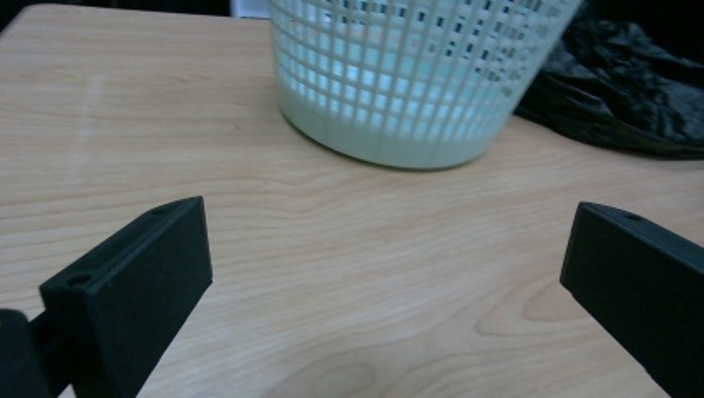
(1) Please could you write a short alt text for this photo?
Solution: An open black gripper faces a pale latticed basket on a wood-grain surface.
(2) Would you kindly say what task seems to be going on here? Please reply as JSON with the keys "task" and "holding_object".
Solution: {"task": "unclear; the gripper is open with nothing between its jaws", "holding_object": false}
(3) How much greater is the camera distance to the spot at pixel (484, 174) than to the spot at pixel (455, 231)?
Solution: Roughly 5.3 cm farther from the camera.
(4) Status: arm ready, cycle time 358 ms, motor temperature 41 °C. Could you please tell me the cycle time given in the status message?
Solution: 358 ms
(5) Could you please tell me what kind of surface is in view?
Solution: A light wood-grain surface
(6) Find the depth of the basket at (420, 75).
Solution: Somewhere near 20.3 cm.
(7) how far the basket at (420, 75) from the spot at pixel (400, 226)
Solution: 8.6 cm
